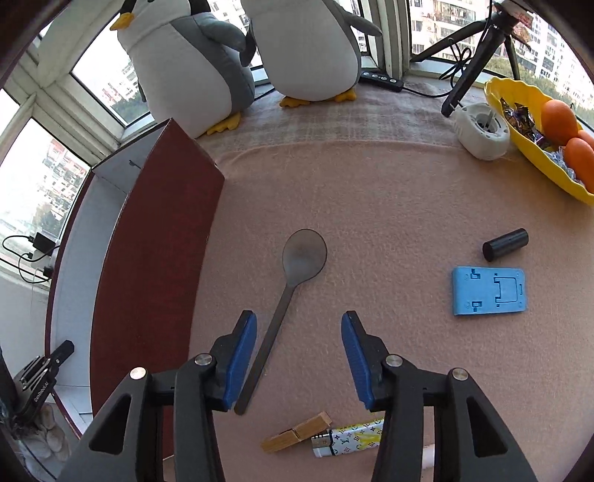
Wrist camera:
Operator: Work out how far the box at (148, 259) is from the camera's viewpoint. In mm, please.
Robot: It's about 148 mm away.
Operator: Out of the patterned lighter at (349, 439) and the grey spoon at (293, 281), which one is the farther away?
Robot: Looks like the grey spoon.
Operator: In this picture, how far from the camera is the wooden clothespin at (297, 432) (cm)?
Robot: It's 13.2 cm away.
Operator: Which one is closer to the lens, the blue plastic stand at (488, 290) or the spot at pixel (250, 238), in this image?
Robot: The blue plastic stand at (488, 290), it seems.
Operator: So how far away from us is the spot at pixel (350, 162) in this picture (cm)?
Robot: About 20.7 cm.
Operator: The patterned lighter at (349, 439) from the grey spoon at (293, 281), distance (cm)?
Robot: My estimate is 13.1 cm.
